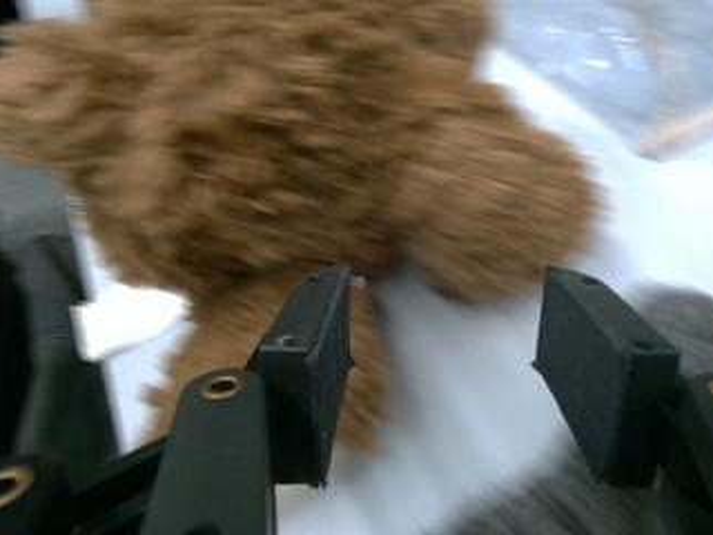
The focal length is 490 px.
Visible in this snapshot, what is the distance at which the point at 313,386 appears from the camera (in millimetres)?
74

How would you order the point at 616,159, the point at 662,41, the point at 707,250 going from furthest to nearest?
1. the point at 662,41
2. the point at 616,159
3. the point at 707,250

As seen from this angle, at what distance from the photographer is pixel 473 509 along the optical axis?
0.161m

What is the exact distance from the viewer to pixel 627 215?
0.224 meters

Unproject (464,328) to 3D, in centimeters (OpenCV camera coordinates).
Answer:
(4.6, 2.6, 20.3)

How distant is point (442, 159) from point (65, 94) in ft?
0.394

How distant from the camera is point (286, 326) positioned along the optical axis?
8.0cm

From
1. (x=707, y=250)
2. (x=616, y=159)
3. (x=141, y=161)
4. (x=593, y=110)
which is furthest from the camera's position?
(x=593, y=110)

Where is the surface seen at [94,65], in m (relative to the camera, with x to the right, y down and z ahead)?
(-0.079, -0.061, 0.154)

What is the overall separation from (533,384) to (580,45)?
25.9cm

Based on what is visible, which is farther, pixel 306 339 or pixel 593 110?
pixel 593 110

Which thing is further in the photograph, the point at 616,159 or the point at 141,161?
the point at 616,159

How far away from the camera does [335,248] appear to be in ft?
0.617

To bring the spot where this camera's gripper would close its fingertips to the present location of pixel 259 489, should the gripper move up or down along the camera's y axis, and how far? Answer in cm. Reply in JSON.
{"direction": "down", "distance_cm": 1.8}

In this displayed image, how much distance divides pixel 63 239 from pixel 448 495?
0.429m

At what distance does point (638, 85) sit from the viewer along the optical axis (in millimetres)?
285

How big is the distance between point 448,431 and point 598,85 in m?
0.240

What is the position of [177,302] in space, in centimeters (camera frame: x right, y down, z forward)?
(-8.6, 1.7, 24.1)

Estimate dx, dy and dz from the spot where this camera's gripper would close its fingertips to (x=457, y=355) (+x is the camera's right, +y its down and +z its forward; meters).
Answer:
(0.023, 0.030, 0.086)

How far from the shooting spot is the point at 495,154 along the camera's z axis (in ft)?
0.553

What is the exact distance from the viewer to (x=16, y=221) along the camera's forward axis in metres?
1.403

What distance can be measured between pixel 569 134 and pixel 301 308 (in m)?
0.239

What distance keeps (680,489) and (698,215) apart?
0.666 feet

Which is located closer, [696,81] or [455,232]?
[455,232]

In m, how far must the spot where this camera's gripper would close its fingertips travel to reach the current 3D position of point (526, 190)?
0.080

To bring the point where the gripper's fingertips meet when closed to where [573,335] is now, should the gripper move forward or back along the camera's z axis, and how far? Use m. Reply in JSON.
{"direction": "back", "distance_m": 0.027}

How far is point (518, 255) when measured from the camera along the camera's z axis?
0.178 meters
